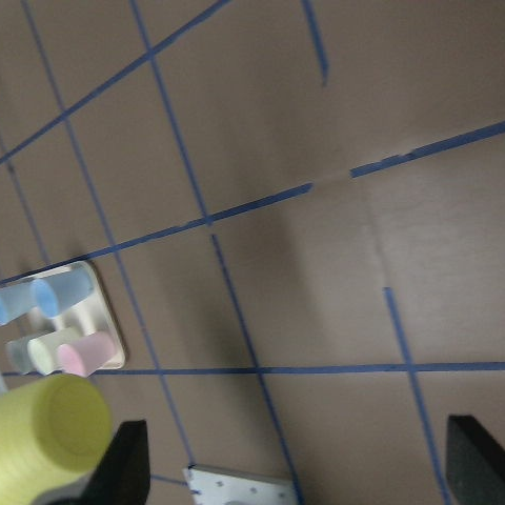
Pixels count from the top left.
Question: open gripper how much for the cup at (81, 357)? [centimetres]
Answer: around 6.8 centimetres

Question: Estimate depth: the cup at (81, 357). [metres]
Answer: around 0.880 metres

